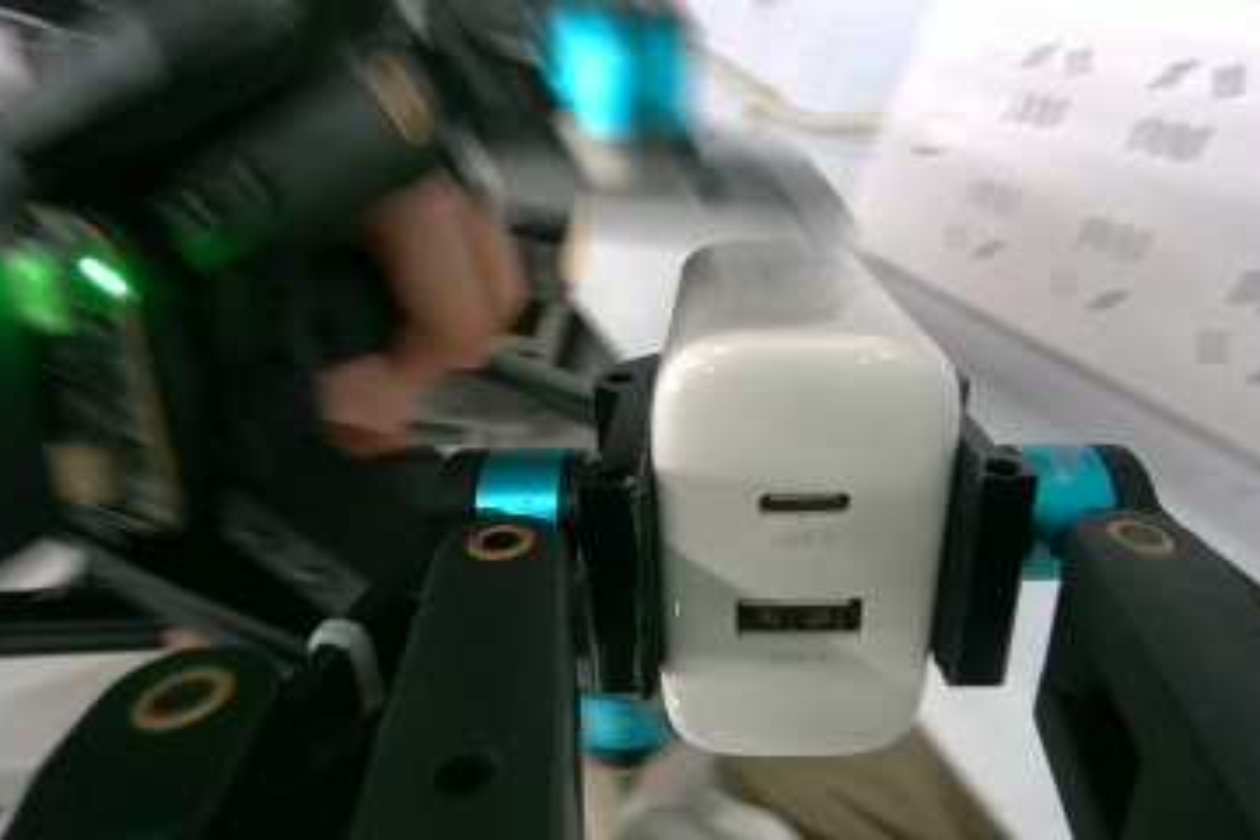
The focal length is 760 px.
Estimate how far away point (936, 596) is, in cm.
9.1
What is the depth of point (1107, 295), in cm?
18.8
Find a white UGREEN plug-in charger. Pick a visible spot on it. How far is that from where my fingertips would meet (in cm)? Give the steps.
Where the fingertips would meet: pixel (759, 463), depth ~ 11.2 cm
White UGREEN plug-in charger: pixel (806, 393), depth ~ 8.0 cm
Forward = object depth - fingertip depth = 8.0 - 11.2 = -3.2 cm
Right of the fingertips ~ 0.2 cm
Down from the fingertips ~ -0.9 cm
Distance = sqrt(forward**2 + right**2 + down**2) = sqrt((-3.2)**2 + 0.2**2 + (-0.9)**2) = 3.3 cm
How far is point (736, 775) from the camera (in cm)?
54.6
